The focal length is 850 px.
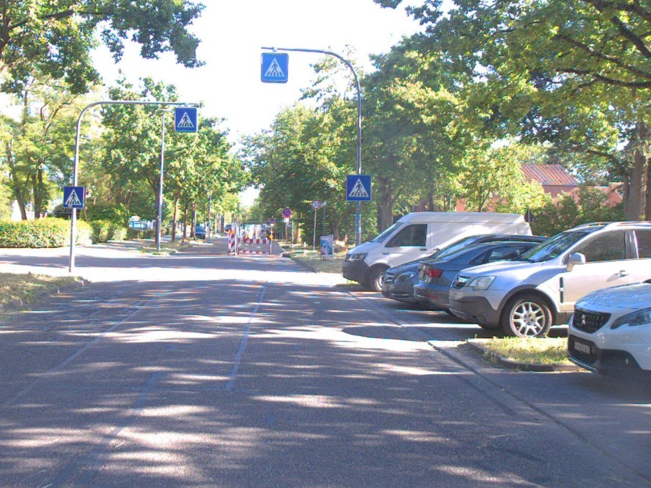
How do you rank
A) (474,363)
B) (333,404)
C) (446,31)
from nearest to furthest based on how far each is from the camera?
(333,404)
(474,363)
(446,31)

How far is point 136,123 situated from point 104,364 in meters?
49.8

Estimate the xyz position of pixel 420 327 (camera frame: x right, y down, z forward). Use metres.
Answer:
(1.55, 1.30, 14.14)

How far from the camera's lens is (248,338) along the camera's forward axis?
1180 centimetres

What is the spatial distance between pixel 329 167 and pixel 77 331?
154 ft

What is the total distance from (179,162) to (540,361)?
4929 centimetres

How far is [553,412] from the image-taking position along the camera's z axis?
25.0ft

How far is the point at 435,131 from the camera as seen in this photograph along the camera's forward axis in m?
35.6

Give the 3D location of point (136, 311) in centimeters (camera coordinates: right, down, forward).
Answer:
(-347, 119, 1546)

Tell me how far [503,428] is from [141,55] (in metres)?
14.2

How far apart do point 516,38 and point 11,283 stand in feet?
43.1

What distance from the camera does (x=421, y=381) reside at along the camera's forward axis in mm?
8956

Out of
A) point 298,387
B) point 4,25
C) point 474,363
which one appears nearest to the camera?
point 298,387

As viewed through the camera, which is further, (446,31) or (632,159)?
(632,159)

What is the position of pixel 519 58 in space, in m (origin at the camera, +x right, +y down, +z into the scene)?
(4.83, -4.43, 21.54)

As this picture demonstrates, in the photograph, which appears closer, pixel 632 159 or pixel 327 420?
pixel 327 420

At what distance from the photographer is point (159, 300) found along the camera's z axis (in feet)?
58.4

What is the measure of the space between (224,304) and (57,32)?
10395 mm

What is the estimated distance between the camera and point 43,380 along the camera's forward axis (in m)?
8.52

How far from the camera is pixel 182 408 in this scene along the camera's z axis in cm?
710

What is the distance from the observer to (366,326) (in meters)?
14.1

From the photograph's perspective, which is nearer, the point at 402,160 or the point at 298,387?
the point at 298,387

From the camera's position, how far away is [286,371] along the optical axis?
9132 millimetres
